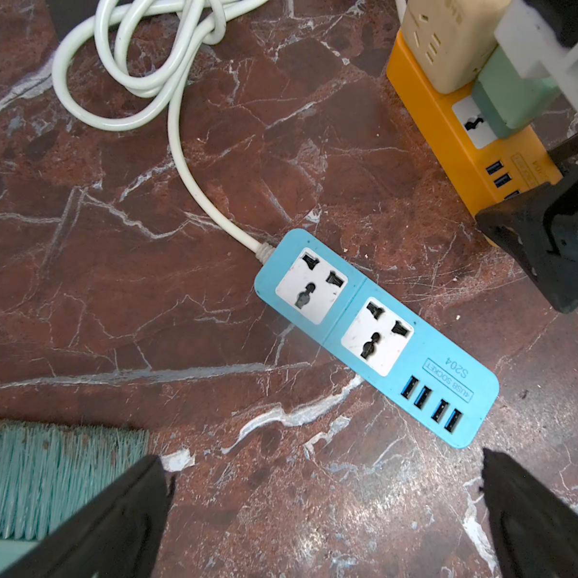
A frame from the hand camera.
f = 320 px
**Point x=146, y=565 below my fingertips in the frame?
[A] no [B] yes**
[B] yes

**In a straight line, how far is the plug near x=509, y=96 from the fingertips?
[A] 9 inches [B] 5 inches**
[A] 9 inches

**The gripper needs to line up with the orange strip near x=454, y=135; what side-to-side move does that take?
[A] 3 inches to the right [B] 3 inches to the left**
[A] 3 inches to the right

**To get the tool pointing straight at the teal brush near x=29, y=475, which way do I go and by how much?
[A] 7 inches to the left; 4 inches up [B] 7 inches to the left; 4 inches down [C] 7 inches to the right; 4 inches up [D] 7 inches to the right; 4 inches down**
[B] 7 inches to the left; 4 inches down

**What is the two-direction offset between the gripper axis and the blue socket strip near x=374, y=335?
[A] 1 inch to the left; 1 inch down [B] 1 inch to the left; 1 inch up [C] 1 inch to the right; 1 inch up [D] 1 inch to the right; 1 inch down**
[D] 1 inch to the right; 1 inch down

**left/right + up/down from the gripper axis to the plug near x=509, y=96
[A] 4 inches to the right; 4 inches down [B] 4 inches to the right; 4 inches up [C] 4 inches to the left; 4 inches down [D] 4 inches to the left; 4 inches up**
[B] 4 inches to the right; 4 inches up

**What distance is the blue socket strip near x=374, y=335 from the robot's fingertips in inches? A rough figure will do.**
4 inches.

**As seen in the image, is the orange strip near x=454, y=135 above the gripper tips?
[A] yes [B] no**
[A] yes

